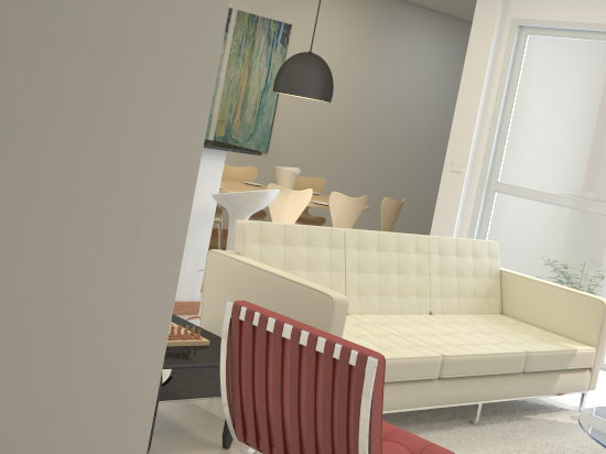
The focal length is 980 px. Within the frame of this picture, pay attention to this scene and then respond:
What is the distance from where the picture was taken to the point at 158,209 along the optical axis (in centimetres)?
200

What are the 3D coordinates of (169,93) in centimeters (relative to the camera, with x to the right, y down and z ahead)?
(-27, -27, 195)

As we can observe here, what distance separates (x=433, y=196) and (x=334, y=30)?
310 centimetres

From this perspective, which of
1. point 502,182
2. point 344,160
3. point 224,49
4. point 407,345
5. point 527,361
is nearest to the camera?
point 407,345

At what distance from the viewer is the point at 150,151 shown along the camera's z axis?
195 cm

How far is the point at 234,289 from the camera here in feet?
16.6

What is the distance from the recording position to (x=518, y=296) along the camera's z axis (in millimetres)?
6717

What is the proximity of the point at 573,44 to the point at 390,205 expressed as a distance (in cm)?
239

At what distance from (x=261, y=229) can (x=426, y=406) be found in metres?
1.26

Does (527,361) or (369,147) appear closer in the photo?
(527,361)

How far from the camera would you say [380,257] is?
19.5 feet

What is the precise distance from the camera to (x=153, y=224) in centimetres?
200

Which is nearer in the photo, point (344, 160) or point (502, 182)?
point (502, 182)

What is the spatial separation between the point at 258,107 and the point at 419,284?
5.27 m

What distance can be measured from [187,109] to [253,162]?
9197 mm

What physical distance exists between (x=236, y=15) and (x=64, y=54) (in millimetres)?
8970

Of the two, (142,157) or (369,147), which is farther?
(369,147)

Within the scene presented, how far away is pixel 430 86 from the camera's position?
13015 millimetres

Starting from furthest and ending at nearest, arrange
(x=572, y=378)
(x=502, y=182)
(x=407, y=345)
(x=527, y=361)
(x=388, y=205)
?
(x=388, y=205) → (x=502, y=182) → (x=572, y=378) → (x=527, y=361) → (x=407, y=345)

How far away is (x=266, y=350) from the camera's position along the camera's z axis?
3.54 m

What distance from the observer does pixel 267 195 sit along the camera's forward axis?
21.0 feet

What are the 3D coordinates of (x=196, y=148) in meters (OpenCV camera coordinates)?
(-0.22, -0.17, 2.03)

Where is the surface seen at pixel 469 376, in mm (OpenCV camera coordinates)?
(907, 810, 5444)
